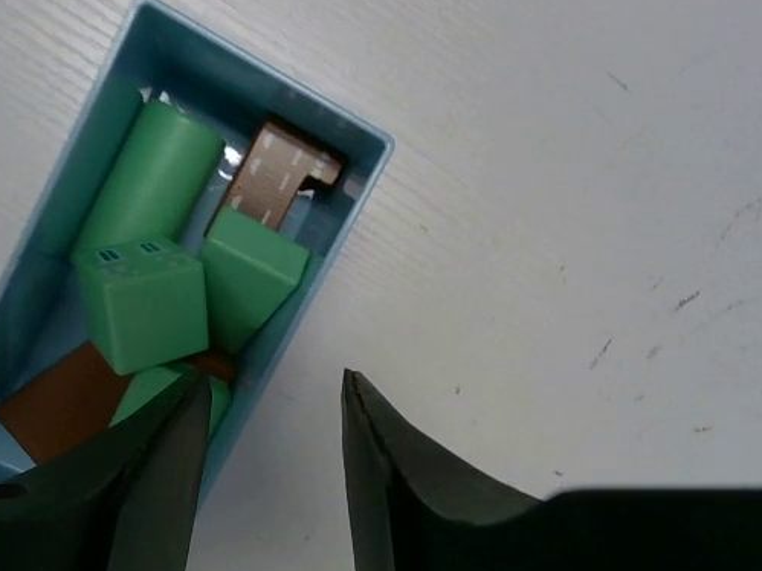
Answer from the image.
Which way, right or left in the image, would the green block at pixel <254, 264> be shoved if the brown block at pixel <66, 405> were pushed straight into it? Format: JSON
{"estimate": "right"}
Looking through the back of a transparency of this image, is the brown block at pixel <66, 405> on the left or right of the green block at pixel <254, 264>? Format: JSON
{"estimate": "right"}
